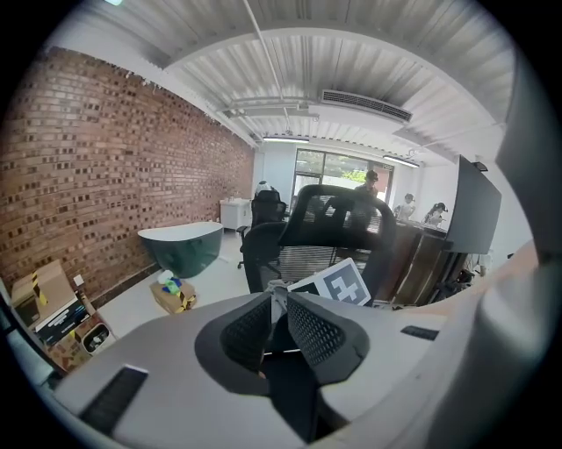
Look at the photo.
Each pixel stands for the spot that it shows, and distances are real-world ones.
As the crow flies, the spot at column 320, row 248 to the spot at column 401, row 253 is 1.2 metres.
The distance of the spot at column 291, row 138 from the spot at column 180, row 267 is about 3.3 metres.
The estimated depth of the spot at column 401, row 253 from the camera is 1.0 metres.
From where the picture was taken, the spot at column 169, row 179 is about 1.4 metres away.
